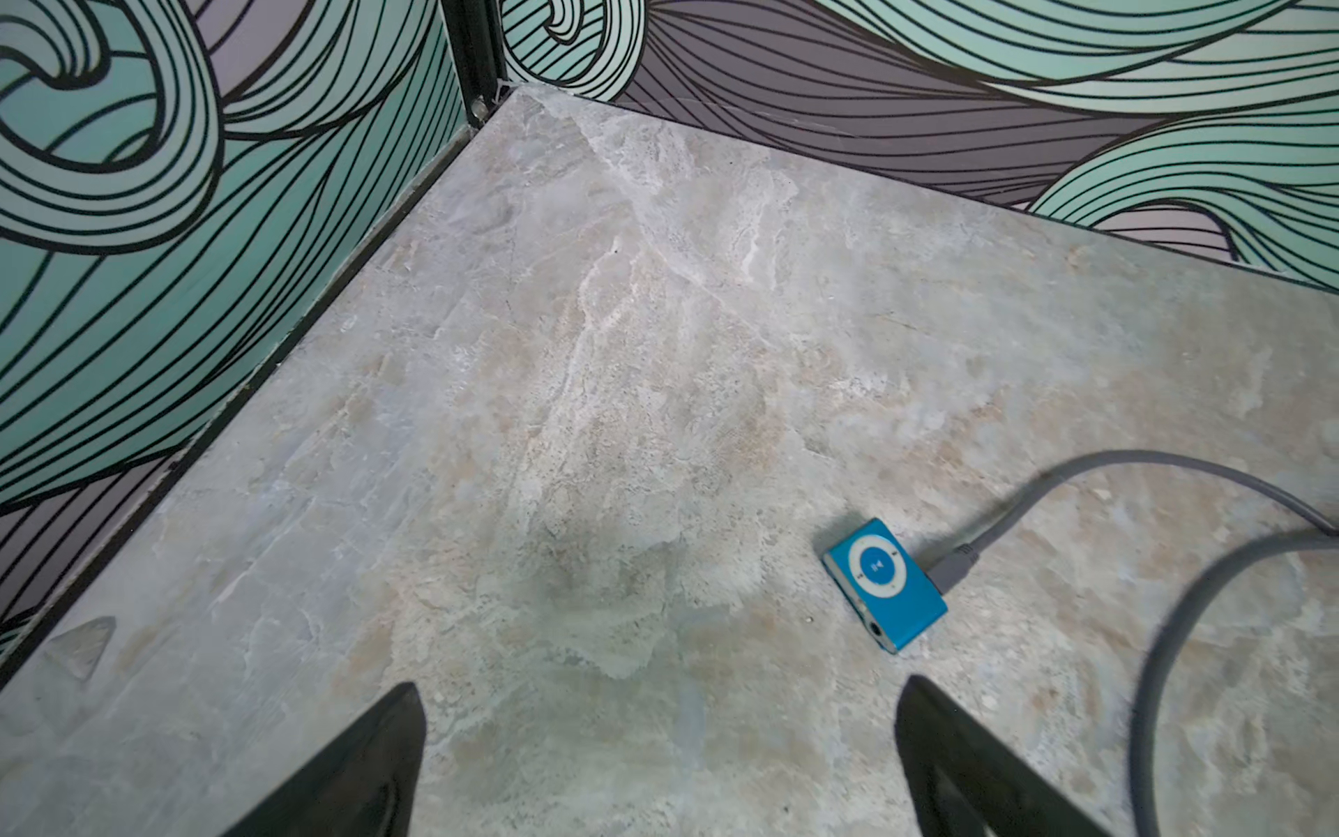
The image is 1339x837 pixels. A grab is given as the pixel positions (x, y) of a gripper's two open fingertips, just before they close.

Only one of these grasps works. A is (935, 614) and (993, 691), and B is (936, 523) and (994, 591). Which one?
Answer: B

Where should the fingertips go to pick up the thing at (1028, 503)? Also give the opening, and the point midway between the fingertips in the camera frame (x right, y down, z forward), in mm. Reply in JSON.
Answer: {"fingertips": [[948, 518], [1001, 580]], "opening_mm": 30, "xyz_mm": [138, 50, 206]}

